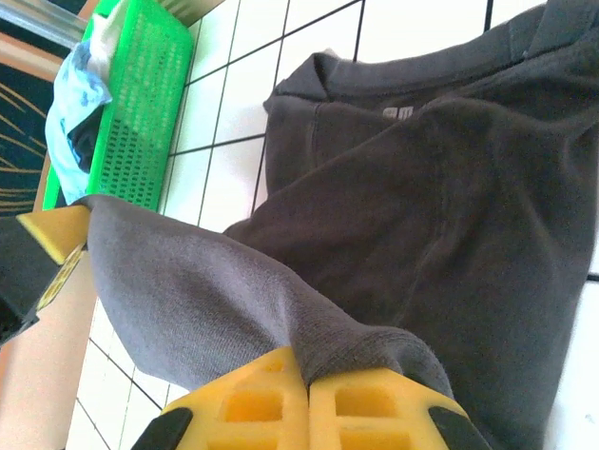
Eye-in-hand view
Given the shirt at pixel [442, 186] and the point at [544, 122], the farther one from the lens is the shirt at pixel [442, 186].
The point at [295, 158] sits thirty centimetres from the camera.
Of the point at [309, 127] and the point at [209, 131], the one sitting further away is the point at [209, 131].
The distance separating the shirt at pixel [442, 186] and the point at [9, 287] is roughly twenty-four centimetres.
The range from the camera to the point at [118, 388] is fifty centimetres.
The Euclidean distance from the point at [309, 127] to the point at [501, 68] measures fourteen centimetres.
